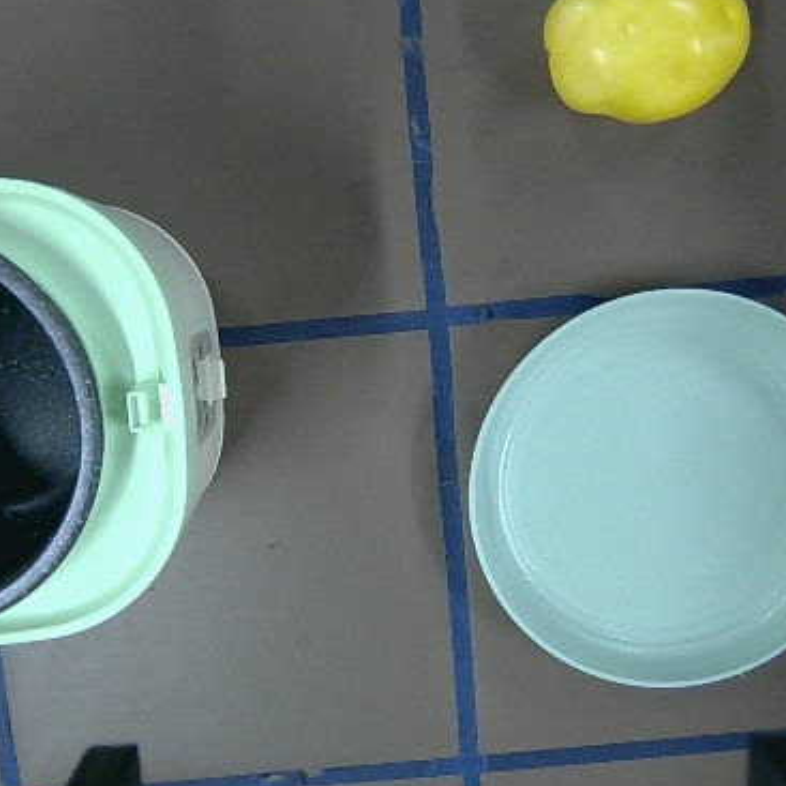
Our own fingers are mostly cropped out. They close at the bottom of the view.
Q: Tell me whether the green plate at (675, 474) sits left of the fingers. (Y/N)
A: N.
Q: What's the approach-axis offset to the green plate at (675, 474) from the fingertips?
A: ~13.6 in.
